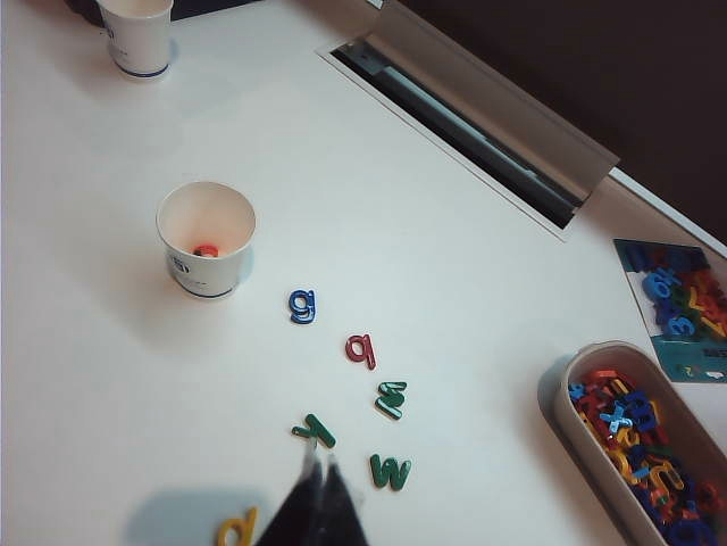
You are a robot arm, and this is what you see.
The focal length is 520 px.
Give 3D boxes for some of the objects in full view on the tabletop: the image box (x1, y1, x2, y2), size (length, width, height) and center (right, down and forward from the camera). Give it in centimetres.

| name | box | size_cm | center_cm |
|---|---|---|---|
| white paper cup | [157, 181, 256, 298] | [7.0, 6.9, 8.3] | [-12.9, -1.9, 42.5] |

